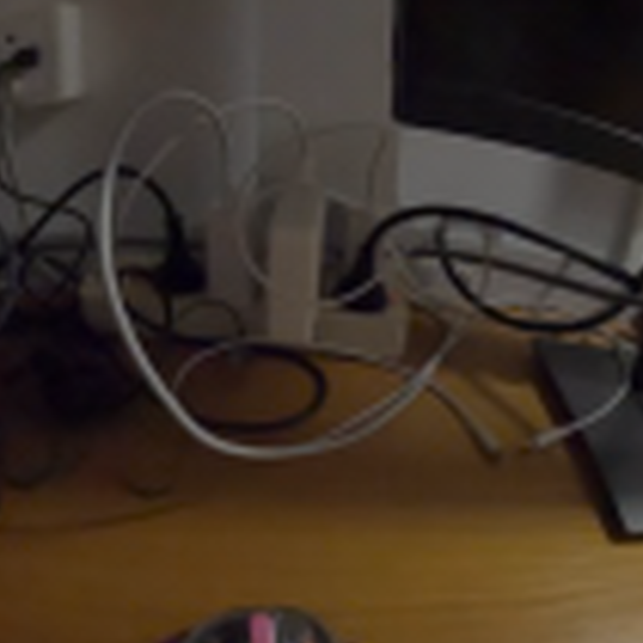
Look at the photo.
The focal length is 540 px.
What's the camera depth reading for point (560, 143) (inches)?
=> 6.8 inches.
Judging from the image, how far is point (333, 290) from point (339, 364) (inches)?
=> 2.0 inches.
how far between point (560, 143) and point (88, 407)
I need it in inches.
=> 10.8 inches.
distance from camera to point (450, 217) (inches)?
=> 13.0 inches.
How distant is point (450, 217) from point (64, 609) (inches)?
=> 11.9 inches.
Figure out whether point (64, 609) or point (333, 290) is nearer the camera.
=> Point (64, 609).
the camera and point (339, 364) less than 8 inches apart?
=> No.
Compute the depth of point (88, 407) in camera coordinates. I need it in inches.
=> 11.4 inches.
